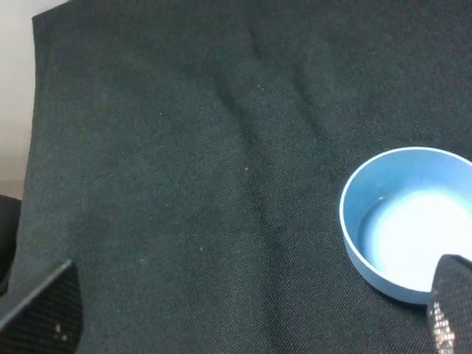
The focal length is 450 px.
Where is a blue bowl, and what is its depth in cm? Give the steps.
Position in the image: (402, 220)
Endpoints: (405, 148), (405, 302)
Span in pixels = 302 - 148 = 154 px
Actual span ≈ 11.6 cm
Depth = focal length × actual span / span in pixels = 450 × 11.6 / 154 = 33.9 cm
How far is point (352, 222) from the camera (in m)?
0.36
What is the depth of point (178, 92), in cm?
50.9
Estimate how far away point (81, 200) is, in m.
0.45
